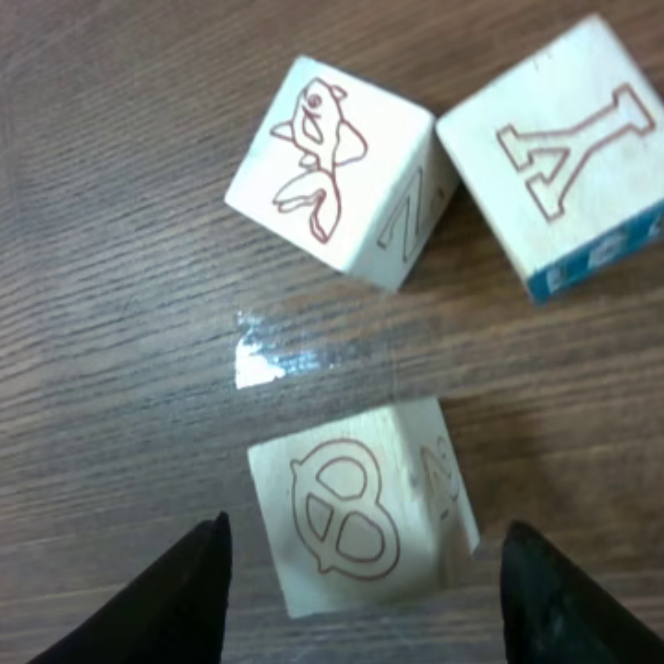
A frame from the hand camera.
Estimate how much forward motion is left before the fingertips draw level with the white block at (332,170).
34 millimeters

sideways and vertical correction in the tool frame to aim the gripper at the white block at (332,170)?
left: 6 millimeters / up: 53 millimeters

